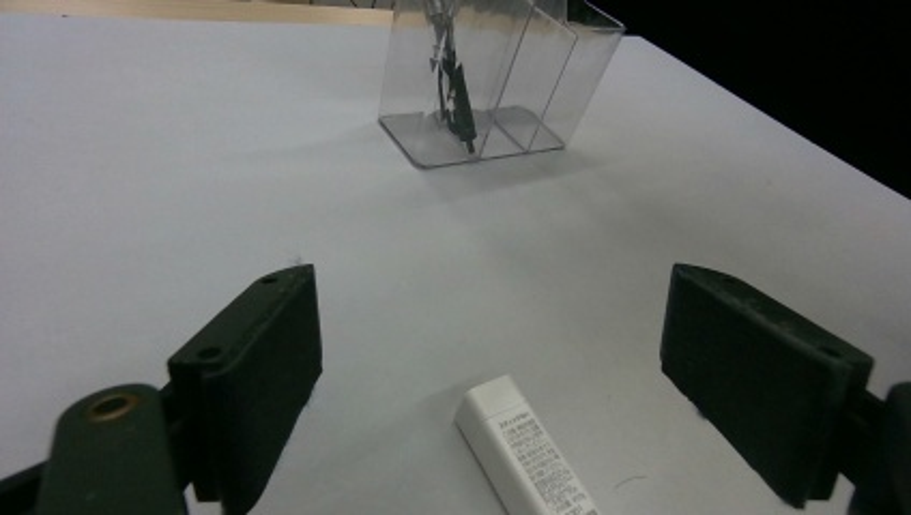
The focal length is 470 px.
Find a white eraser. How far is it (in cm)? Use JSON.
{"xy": [540, 488], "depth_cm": 13.6}
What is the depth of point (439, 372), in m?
0.18
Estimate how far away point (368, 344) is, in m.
0.18
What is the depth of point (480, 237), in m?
0.24
